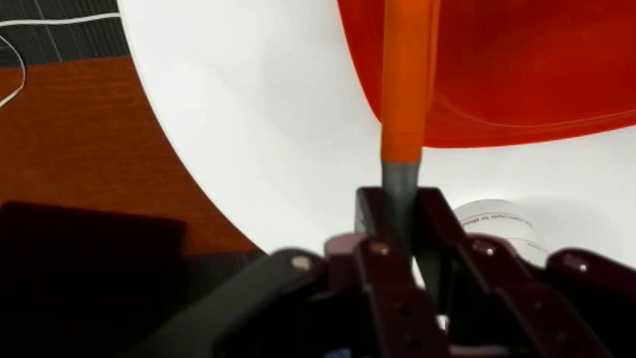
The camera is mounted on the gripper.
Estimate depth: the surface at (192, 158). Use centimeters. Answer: 36.1 centimeters.
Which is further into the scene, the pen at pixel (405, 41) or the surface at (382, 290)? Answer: The pen at pixel (405, 41).
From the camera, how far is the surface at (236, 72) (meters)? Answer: 0.322 meters.
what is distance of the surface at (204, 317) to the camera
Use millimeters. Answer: 102 millimeters.
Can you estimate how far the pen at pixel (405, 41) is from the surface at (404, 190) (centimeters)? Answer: 4.3 centimeters.
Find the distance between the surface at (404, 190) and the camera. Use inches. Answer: 6.4 inches.
